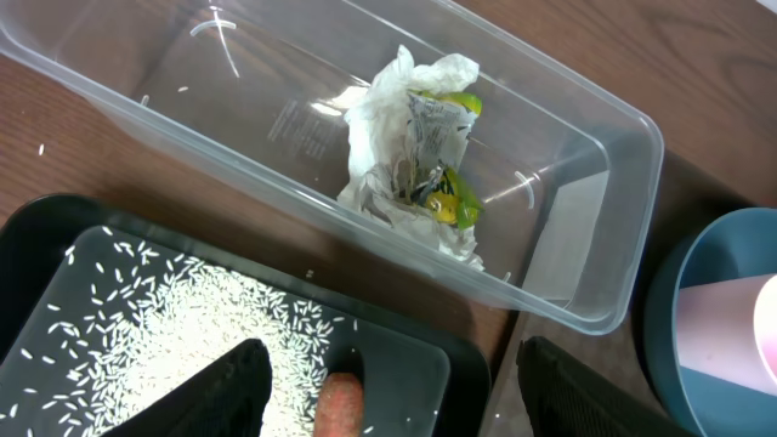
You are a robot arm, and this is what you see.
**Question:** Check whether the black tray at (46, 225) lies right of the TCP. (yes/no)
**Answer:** no

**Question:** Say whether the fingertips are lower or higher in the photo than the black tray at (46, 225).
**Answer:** In the photo, the fingertips appear lower than the black tray at (46, 225).

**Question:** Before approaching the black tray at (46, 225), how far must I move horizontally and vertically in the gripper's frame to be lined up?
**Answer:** Shift 18.7cm to the left and 2.4cm down.

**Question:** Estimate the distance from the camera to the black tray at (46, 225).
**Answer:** It's about 21.2cm away.

